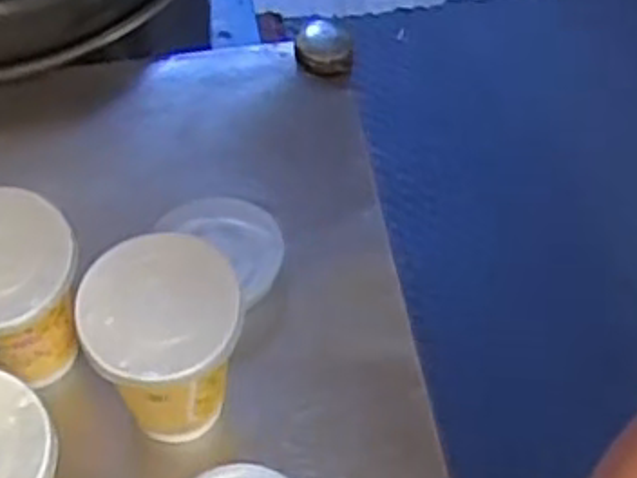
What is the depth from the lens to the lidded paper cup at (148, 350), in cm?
52.9
